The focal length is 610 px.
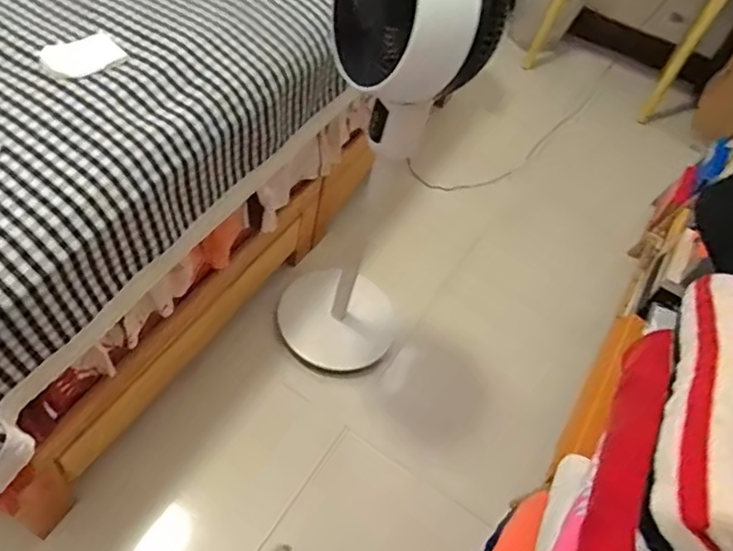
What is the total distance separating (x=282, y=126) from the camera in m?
1.221

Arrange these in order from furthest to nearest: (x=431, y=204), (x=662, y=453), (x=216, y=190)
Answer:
(x=431, y=204)
(x=216, y=190)
(x=662, y=453)

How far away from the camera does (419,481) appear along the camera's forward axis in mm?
1453

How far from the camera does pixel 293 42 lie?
1183 millimetres

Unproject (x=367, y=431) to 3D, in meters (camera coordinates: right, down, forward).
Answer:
(0.000, 0.382, 1.512)

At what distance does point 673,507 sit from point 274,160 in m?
0.953

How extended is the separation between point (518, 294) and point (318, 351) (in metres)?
0.696

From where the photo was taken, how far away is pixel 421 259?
1870 mm

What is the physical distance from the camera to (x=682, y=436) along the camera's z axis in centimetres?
54.5

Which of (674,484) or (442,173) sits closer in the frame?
(674,484)

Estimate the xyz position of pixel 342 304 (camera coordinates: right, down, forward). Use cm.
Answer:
(-6.8, 7.9, 163.7)

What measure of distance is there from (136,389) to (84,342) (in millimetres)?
340

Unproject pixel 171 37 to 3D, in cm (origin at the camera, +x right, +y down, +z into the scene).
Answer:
(-36.0, -43.8, 109.5)

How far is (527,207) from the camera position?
80.81 inches

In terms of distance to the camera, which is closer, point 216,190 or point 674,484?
point 674,484

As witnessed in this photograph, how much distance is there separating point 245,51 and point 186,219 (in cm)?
32.8

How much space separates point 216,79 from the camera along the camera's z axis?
1.059 m

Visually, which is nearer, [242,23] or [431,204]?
[242,23]

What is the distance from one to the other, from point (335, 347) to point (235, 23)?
83.1 cm

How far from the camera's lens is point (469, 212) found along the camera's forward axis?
6.099ft

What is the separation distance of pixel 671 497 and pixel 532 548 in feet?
1.364

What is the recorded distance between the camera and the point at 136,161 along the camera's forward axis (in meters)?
0.917

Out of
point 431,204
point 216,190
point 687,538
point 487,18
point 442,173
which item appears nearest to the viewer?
point 687,538
